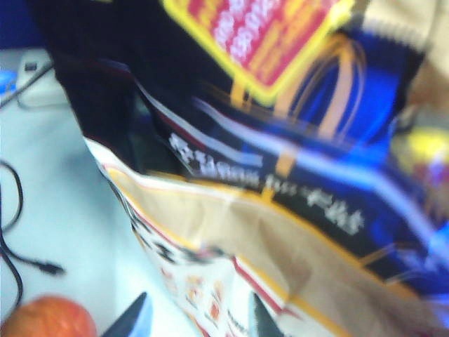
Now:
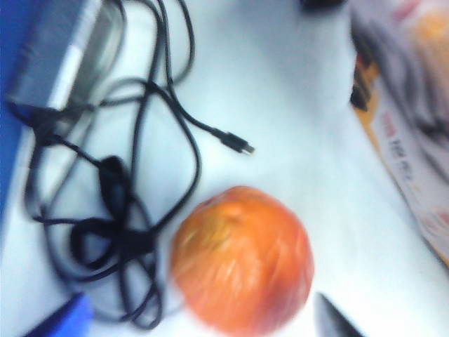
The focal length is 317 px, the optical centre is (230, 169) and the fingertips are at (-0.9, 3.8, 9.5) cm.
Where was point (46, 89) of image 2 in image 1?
out of view
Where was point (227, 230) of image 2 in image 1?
[23, 320]
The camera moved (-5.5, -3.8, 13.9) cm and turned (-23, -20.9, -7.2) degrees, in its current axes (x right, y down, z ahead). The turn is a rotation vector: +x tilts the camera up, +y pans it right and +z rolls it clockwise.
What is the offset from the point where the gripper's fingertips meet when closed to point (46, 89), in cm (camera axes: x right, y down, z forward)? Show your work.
Match in image 1: out of view, so can't triangulate
Depth ≈ 24.3 cm
Right of the camera ≈ -13.9 cm
Down from the camera ≈ -6.1 cm
Offset = (right, down, depth) - fingertips = (-13.9, -6.1, 24.3) - (-0.9, 3.8, 9.5) = (-13.0, -9.9, 14.8) cm
Would the fingertips close on that exact spot? no
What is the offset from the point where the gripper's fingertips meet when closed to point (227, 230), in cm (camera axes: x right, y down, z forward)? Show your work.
Match in image 1: (23, 320)
Lens distortion: small
Corrected for the turn = (23, 320) rotated by (23, 20.9, 7.2) degrees = (165, 157)
Disparity in y = 157 - 230 = -73 px
Pixels from centre = 157 - 169 = -12 px
Depth = (focal length * move down - pixels from centre * move ahead) / disparity = (317 * (-3.8) - (-12) * 13.9) / (-73) = (-1204.6 - (-166.8)) / (-73) = -1037.8 / (-73) = 14.2 cm
Right of the camera = (x - centre x) * depth / focal length = (227 - 230) * 14.2 / 317 = -0.1 cm
Down from the camera = (y - centre y) * depth / focal length = (230 - 169) * 14.2 / 317 = 2.7 cm
Offset = (right, down, depth) - fingertips = (-0.1, 2.7, 14.2) - (-0.9, 3.8, 9.5) = (0.8, -1.1, 4.7) cm
Would the fingertips close on that exact spot? no
